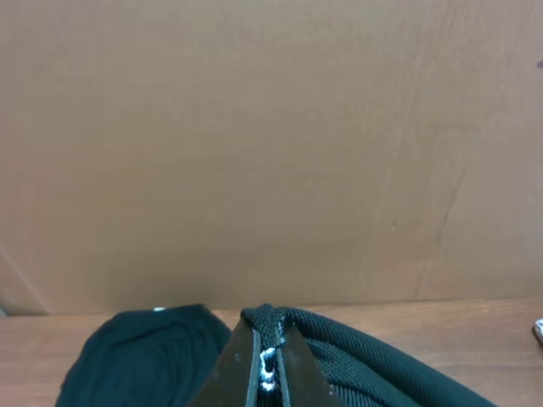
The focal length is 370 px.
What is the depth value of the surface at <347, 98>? 51.4 cm
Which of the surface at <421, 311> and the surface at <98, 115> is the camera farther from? the surface at <421, 311>
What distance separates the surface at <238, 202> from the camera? 62.1 cm
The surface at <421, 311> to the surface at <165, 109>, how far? 68.6 cm
